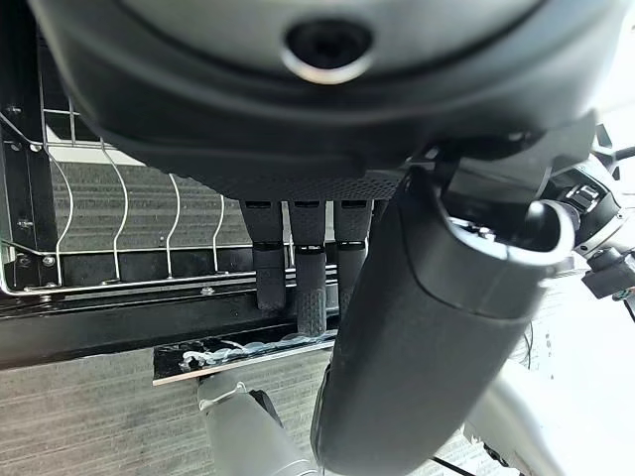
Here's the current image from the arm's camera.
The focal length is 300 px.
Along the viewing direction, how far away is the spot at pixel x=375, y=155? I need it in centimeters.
6.2
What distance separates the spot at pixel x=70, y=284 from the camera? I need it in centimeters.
15.1
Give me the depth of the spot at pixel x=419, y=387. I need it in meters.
0.076
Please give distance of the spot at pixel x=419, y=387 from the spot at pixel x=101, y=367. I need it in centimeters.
77.0
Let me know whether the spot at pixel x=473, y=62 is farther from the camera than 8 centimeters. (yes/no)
no
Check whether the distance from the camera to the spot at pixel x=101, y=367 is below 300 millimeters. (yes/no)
no
